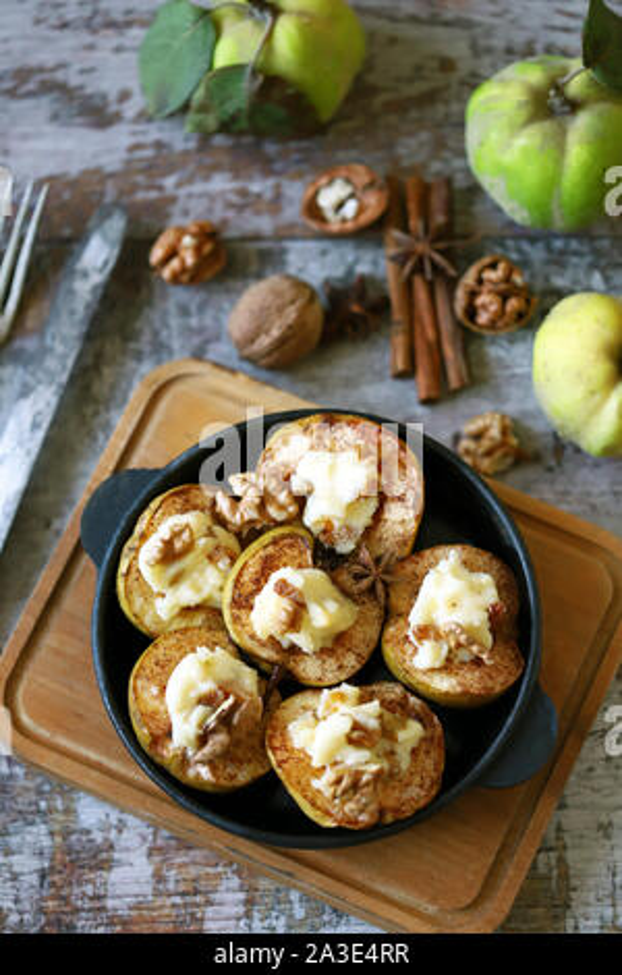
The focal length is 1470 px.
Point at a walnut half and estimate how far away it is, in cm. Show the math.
Location: (187, 254)
Edges: (150, 262), (222, 245)
Apparent span = sqrt((222 - 150)^2 + (262 - 245)^2) = 74 px
Real span: about 3.5 cm
Depth = focal length * real span / apparent span = 1470 * 3.5 / 74 = 69.5 cm
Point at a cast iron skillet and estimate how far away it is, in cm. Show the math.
Location: (467, 733)
Edges: (98, 583), (550, 704)
Apparent span = sqrt((550 - 98)^2 + (704 - 583)^2) = 468 px
Real span: about 19.1 cm
Depth = focal length * real span / apparent span = 1470 * 19.1 / 468 = 60.0 cm
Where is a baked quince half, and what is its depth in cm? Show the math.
Location: (357, 754)
Edges: (266, 743), (444, 762)
Apparent span = sqrt((444 - 266)^2 + (762 - 743)^2) = 179 px
Real span: about 6.9 cm
Depth = focal length * real span / apparent span = 1470 * 6.9 / 179 = 56.7 cm
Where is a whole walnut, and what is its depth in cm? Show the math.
Location: (276, 322)
Edges: (239, 351), (314, 289)
Apparent span = sqrt((314 - 239)^2 + (351 - 289)^2) = 97 px
Real span: about 4.5 cm
Depth = focal length * real span / apparent span = 1470 * 4.5 / 97 = 68.2 cm
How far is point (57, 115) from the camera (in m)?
0.74
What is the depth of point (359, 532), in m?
0.60
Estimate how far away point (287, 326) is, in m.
0.67
